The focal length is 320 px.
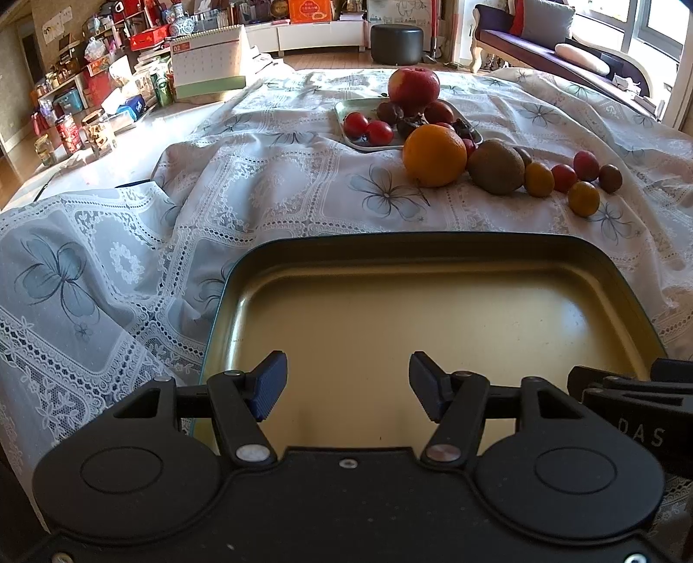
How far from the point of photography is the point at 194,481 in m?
0.05

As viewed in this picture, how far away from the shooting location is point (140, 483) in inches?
1.70

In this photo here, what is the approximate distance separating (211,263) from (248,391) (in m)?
0.21

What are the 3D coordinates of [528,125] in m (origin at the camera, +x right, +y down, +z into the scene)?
(0.273, -0.242, 0.401)

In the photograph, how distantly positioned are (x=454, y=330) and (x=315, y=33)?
9.190 ft

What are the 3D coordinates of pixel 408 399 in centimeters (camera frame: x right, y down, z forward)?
(3.4, 7.0, 18.1)

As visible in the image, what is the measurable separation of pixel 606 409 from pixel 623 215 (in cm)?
32.2

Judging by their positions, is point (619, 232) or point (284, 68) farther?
point (284, 68)

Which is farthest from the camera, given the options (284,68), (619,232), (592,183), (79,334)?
(284,68)

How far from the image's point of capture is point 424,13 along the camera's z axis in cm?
191.6

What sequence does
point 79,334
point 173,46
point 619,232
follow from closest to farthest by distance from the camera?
point 79,334 → point 619,232 → point 173,46

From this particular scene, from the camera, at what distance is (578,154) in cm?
31.7

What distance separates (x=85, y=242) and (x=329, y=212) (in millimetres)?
207

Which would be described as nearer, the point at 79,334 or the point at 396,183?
the point at 79,334

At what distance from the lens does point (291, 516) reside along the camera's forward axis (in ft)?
0.14

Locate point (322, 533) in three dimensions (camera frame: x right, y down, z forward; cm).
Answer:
(-0.5, 4.0, 4.0)

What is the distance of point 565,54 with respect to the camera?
1058mm

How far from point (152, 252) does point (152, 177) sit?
0.28 meters

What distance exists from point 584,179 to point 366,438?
395 mm

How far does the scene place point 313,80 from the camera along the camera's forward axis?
59.9cm

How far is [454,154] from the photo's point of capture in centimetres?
29.3

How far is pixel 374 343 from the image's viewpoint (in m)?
0.20

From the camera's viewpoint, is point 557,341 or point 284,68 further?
point 284,68
